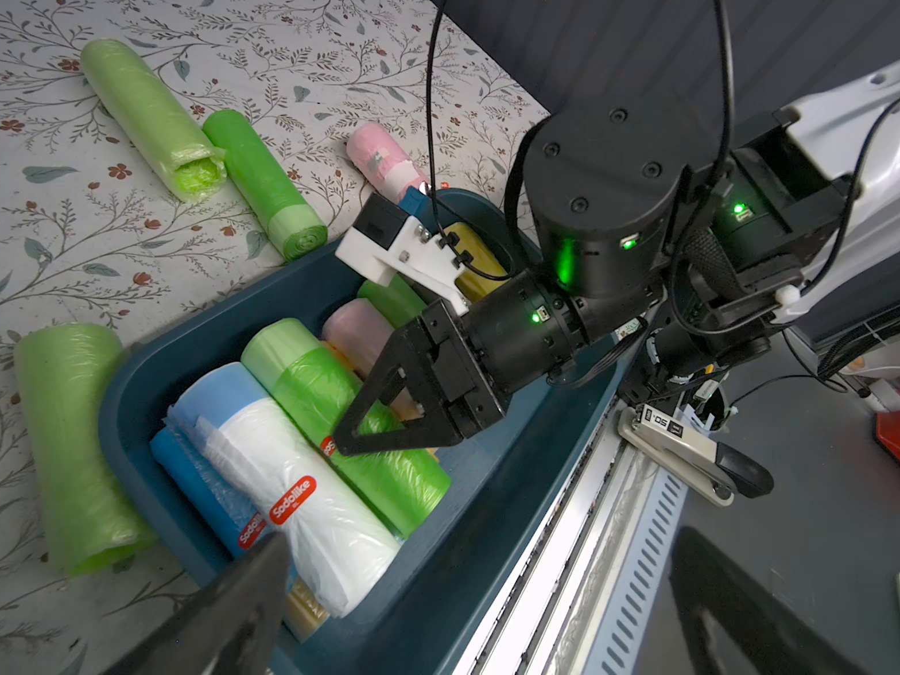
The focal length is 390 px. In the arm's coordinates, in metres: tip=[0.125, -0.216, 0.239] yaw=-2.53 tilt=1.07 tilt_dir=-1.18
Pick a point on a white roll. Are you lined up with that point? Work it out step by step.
White roll: pixel (295, 464)
Going straight down, the gripper lands at: (379, 570)
Gap right in the picture ≈ -0.053 m
Gap up in the picture ≈ 0.047 m
Picture right, in the arm's axes = (cos(yaw), sin(yaw)) = (cos(-2.53), sin(-2.53)) = (-0.819, -0.574)
Picture up, in the arm's axes = (-sin(yaw), cos(yaw)) = (0.574, -0.819)
Move = gap right × picture right + gap up × picture up = -0.053 × (-0.819, -0.574) + 0.047 × (0.574, -0.819) = (0.070, -0.008) m
Target = tip + move = (0.125, -0.216) + (0.070, -0.008) = (0.195, -0.224) m
Distance to move = √(0.070² + (-0.008)²) = 0.070 m
Lined up (within 0.02 m)? 0.070 ≥ 0.02, so no
